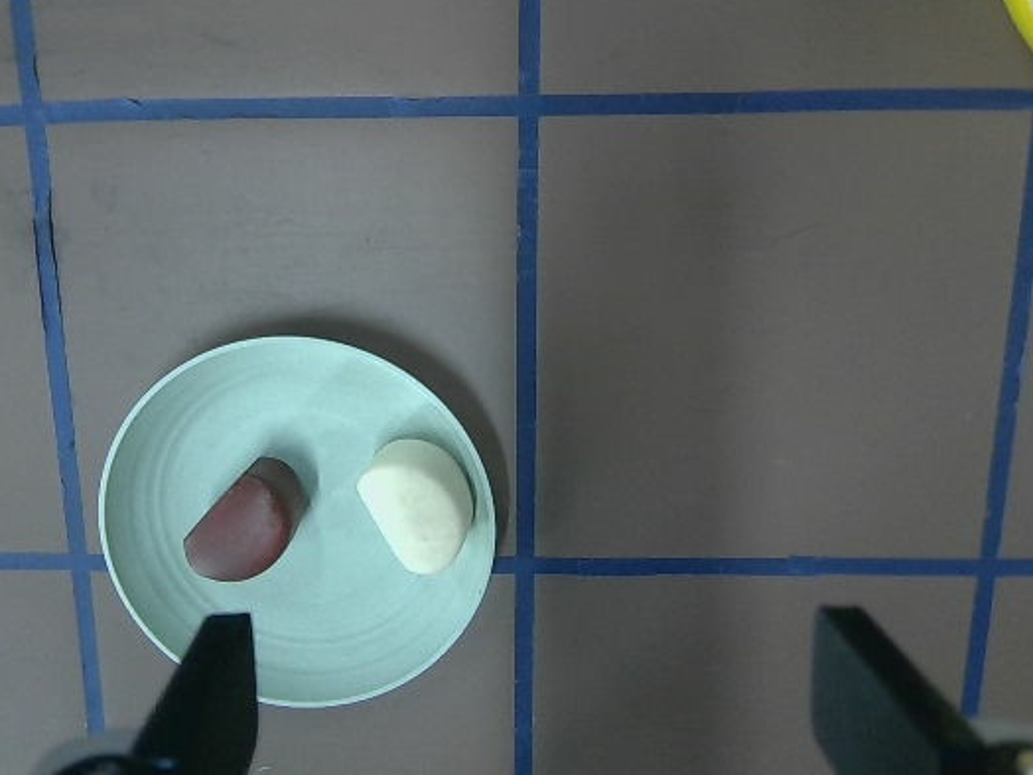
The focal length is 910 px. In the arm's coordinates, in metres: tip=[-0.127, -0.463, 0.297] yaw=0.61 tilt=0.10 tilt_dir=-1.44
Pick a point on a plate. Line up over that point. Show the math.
Plate: pixel (334, 657)
Spot straight below the gripper: (510, 301)
Error right in the picture ≈ -0.094 m
Error up in the picture ≈ -0.192 m
Picture right, in the arm's axes = (cos(yaw), sin(yaw)) = (cos(0.61), sin(0.61)) = (0.820, 0.573)
Picture up, in the arm's axes = (-sin(yaw), cos(yaw)) = (-0.573, 0.820)
Move = error right × picture right + error up × picture up = -0.094 × (0.820, 0.573) + (-0.192) × (-0.573, 0.820) = (0.033, -0.211) m
Target = tip + move = (-0.127, -0.463) + (0.033, -0.211) = (-0.094, -0.674) m
Length of the move = √(0.033² + (-0.211)²) = 0.214 m
Lined up before the move (within 0.02 m)? 0.214 ≥ 0.02, so no
